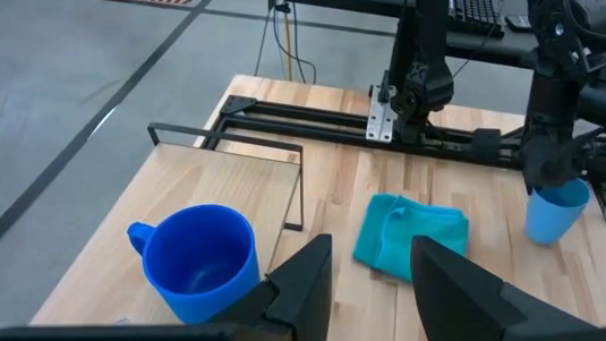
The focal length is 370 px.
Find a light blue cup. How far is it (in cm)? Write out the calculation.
Pixel: (555, 212)
Edges: (532, 191), (574, 222)
Span in pixels = √((574 − 532)² + (222 − 191)²) = 52 px
True span ≈ 7.7 cm
Depth = focal length × true span ÷ span in pixels = 370 × 7.7 ÷ 52 = 54.8 cm
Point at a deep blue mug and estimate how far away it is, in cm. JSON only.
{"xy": [201, 261], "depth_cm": 35.0}
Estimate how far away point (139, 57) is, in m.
2.439
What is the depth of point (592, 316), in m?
0.524
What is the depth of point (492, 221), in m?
0.629
